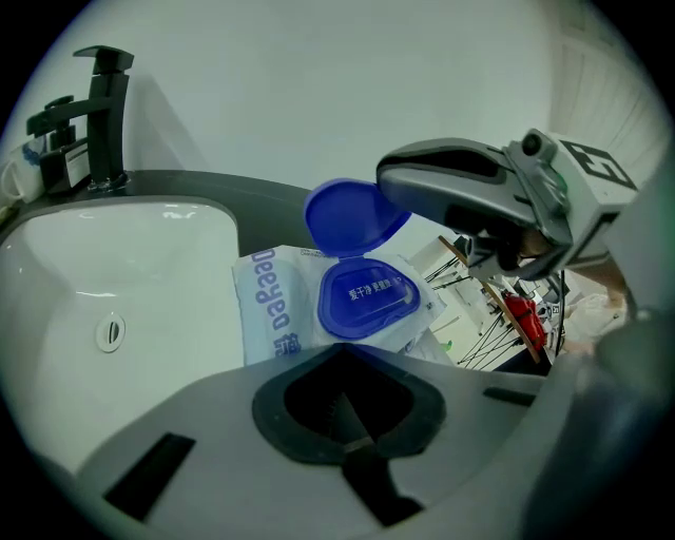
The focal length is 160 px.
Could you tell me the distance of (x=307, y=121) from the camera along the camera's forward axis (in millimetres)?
221

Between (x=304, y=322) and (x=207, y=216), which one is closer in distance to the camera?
(x=304, y=322)

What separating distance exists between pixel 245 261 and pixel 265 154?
0.814 feet

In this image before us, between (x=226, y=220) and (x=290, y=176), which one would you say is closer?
(x=226, y=220)

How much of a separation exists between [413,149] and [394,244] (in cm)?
67.6

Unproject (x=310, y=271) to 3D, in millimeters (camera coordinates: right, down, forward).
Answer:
(-21, 2, 117)

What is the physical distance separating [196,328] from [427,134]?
1.997 feet

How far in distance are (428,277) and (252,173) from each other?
156.8cm

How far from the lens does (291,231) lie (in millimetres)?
200

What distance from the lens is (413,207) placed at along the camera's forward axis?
90mm

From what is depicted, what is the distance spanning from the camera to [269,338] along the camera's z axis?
0.079m

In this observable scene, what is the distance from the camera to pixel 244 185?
0.224 meters

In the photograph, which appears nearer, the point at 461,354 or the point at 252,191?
the point at 252,191

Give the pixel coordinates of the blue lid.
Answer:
(353, 216)

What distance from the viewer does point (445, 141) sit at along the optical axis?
0.312ft

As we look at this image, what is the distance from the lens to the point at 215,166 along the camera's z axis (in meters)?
0.205

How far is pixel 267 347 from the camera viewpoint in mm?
77

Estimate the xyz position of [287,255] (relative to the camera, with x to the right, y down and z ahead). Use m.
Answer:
(-0.037, -0.009, 0.110)
